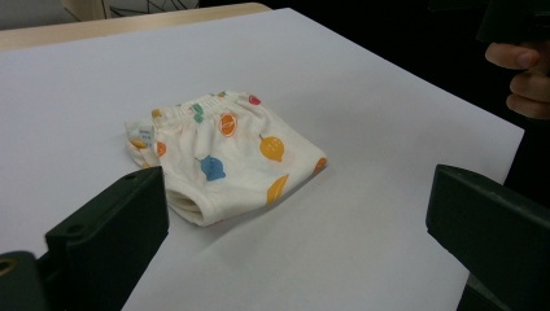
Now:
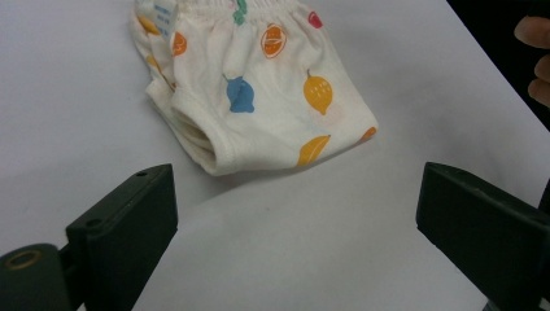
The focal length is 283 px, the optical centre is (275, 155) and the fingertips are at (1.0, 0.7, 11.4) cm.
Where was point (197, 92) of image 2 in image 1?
[179, 174]
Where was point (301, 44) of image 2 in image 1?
[249, 119]
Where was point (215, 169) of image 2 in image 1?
[204, 220]
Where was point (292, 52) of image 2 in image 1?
[244, 127]
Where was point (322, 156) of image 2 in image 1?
[286, 190]
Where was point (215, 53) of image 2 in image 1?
[186, 146]
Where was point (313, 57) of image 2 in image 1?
[260, 125]
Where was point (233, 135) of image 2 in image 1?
[211, 194]
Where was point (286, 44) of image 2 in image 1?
[237, 123]
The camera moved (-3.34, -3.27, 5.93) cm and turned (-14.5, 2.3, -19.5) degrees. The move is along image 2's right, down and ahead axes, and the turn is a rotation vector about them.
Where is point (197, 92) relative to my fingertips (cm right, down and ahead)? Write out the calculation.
In image 1: (179, 174)
Lens distortion: small
With the camera's turn undone = (179, 174) rotated by (14.5, -2.3, 19.5) degrees = (175, 66)
Disparity in y = 66 - 92 = -26 px
Pixels from centre = 66 - 155 = -89 px
Depth = (focal length * move down - pixels from centre * move ahead) / disparity = (283 * (-3.27) - (-89) * 5.93) / (-26) = (-925.41 - (-527.77)) / (-26) = -397.64 / (-26) = 15.3 cm
Right of the camera = (x - centre x) * depth / focal length = (197 - 275) * 15.3 / 283 = -4.2 cm
Down from the camera = (y - centre y) * depth / focal length = (92 - 155) * 15.3 / 283 = -3.4 cm
Offset = (right, down, depth) - fingertips = (-4.2, -3.4, 15.3) - (1.0, 0.7, 11.4) = (-5.2, -4.1, 3.9) cm
Between the fingers? no
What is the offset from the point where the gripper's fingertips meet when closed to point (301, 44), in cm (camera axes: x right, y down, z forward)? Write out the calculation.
In image 1: (249, 119)
Lens distortion: small
With the camera's turn undone = (249, 119) rotated by (14.5, -2.3, 19.5) degrees = (263, 34)
Disparity in x = 263 - 301 = -38 px
Pixels from centre = 263 - 275 = -12 px
Depth = (focal length * move right - pixels from centre * move ahead) / disparity = (283 * (-3.34) - (-12) * 5.93) / (-38) = (-945.22 - (-71.16)) / (-38) = -874.06 / (-38) = 23.0 cm
Right of the camera = (x - centre x) * depth / focal length = (301 - 275) * 23.0 / 283 = 2.1 cm
Down from the camera = (y - centre y) * depth / focal length = (44 - 155) * 23.0 / 283 = -9.0 cm
Offset = (right, down, depth) - fingertips = (2.1, -9.0, 23.0) - (1.0, 0.7, 11.4) = (1.1, -9.7, 11.6) cm
Between the fingers? no
